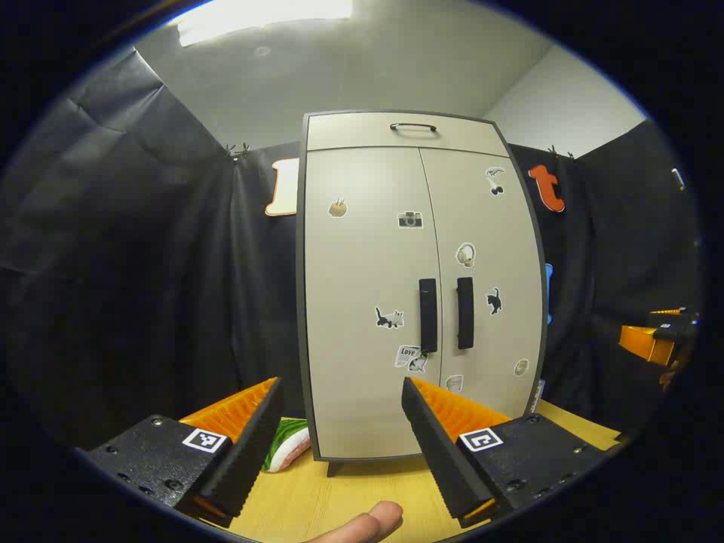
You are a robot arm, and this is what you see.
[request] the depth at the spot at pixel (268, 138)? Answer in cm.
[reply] 106.5 cm
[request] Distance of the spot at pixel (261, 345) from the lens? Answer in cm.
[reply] 84.5 cm
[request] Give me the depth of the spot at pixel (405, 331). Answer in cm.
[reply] 43.0 cm
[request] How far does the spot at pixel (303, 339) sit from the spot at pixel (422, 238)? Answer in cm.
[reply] 31.4 cm
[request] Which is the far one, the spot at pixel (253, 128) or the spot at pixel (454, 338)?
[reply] The spot at pixel (253, 128)
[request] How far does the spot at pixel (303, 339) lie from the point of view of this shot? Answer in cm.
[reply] 42.4 cm
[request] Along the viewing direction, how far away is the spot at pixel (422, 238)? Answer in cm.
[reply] 45.2 cm
